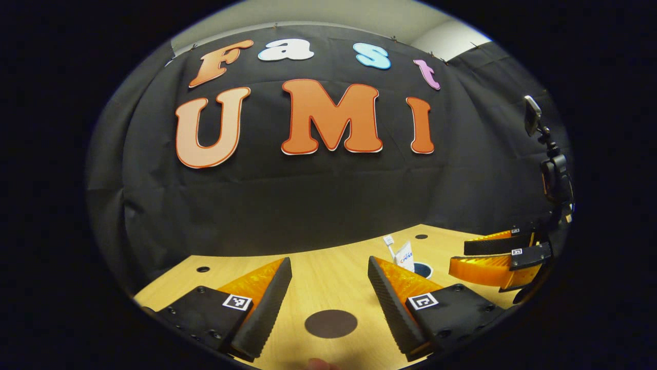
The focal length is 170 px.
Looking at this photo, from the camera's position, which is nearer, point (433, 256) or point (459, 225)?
point (433, 256)

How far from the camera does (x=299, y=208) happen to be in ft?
1.768

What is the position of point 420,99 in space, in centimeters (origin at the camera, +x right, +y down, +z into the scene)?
(43.2, -47.7, 57.8)

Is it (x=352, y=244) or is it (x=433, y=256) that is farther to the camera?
(x=352, y=244)

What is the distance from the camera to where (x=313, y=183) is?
539 mm

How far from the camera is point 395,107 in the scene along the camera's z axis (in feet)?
1.838

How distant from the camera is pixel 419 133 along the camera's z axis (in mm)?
611

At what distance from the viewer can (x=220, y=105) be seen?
1.281 ft

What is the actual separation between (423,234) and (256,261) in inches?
27.64

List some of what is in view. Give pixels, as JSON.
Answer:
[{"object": "coaster", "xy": [331, 324]}]

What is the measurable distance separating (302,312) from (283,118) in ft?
2.033

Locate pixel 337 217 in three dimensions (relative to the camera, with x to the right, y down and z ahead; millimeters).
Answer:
(31, 118, 587)

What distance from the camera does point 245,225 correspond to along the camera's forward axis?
0.491 metres

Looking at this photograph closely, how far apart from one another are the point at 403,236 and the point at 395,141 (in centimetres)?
46.2

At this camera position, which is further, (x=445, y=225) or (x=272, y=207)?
(x=445, y=225)

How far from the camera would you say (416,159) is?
2.091 ft

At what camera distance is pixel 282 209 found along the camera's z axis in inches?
20.55

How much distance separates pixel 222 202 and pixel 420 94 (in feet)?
3.226
